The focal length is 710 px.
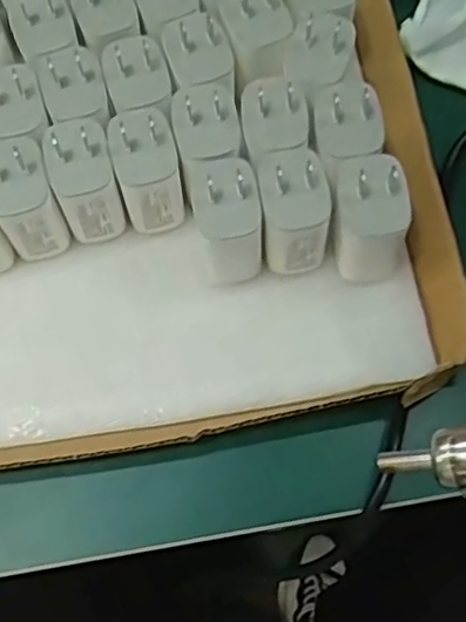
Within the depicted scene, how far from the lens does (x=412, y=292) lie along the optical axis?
1.130 feet

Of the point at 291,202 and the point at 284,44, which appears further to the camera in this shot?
the point at 284,44

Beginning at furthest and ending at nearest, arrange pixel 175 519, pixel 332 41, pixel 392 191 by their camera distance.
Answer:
pixel 175 519, pixel 332 41, pixel 392 191

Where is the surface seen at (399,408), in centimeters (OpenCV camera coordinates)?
(7.6, 4.5, 32.8)

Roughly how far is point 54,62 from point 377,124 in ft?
0.507

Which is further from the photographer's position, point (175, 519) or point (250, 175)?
point (175, 519)

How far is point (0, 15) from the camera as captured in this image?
35.6 cm

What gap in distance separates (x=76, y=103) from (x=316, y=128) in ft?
0.369

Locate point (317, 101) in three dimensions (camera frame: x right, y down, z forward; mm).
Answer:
(39, -96, 336)

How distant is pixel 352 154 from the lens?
0.324 meters

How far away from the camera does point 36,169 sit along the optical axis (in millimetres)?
325

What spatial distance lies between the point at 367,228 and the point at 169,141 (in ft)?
0.323

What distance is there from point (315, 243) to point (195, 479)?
1.342ft

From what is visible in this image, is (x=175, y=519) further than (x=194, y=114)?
Yes

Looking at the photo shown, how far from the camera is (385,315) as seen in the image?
13.40 inches

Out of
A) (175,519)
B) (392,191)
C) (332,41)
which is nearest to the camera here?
(392,191)

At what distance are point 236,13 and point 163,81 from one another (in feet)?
0.168

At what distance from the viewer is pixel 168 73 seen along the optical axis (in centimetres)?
34.7

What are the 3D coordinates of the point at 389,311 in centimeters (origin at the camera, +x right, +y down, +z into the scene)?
(7.4, 0.1, 34.0)

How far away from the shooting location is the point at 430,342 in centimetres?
33.7

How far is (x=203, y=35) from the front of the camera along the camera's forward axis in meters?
0.346

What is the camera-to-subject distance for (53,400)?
0.327 metres

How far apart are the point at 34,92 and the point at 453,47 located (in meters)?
0.240
